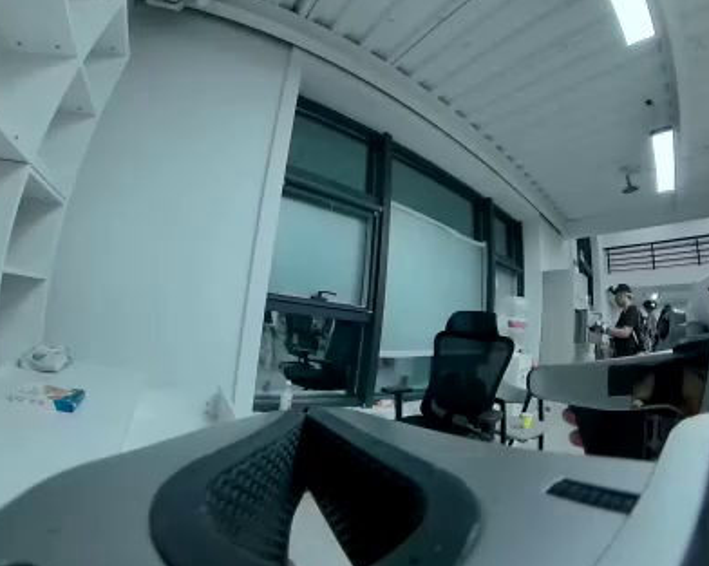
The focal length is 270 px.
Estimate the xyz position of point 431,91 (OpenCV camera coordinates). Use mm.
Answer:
(666, -1505, 1935)

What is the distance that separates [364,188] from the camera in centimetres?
212.0

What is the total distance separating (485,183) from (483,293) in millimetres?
1170

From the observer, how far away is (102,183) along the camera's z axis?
78.8cm

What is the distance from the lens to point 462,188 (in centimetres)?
281.2

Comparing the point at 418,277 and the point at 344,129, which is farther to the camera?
the point at 418,277

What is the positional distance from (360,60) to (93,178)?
1753mm

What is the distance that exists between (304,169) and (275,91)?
574 millimetres

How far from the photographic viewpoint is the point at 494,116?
6.982 ft

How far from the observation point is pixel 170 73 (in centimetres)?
94.9

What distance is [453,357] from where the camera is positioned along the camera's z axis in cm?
169.3

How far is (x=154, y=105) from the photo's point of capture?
91.2 cm

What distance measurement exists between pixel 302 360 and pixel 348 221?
1.022 m

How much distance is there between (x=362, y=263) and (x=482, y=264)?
5.519ft

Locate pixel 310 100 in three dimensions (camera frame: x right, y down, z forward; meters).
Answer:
(-0.277, -1.342, 1.764)

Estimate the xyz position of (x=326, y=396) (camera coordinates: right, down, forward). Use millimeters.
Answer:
(-176, 797, 1826)

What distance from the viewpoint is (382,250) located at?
1.976m

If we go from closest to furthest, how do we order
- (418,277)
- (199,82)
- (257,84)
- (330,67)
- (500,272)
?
(199,82) < (257,84) < (330,67) < (418,277) < (500,272)

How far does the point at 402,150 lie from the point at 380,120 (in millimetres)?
382

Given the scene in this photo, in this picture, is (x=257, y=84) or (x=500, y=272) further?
(x=500, y=272)

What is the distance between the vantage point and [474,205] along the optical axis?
3.062 metres

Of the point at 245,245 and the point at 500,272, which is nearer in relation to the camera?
the point at 245,245

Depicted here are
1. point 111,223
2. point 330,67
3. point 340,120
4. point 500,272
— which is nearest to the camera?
point 111,223
